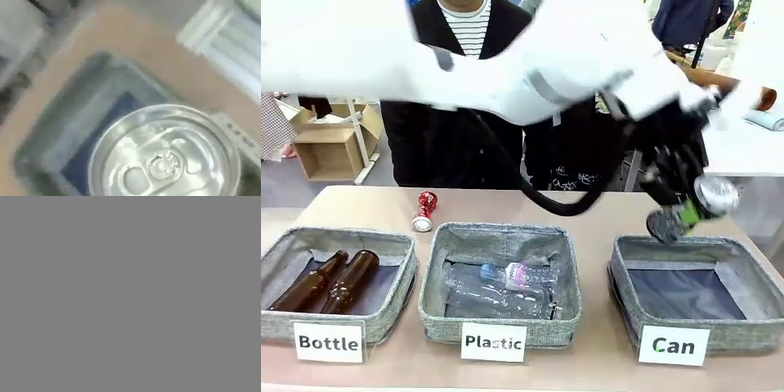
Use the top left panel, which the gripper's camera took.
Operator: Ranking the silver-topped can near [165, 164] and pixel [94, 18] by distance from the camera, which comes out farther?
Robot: Pixel [94, 18].
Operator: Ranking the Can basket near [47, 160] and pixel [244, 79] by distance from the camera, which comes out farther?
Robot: Pixel [244, 79].
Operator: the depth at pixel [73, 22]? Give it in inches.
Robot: 62.4 inches.
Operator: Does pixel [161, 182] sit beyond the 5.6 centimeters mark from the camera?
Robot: Yep.
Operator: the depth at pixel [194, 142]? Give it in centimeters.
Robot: 11.2 centimeters.
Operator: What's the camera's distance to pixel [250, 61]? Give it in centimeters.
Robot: 56.7 centimeters.
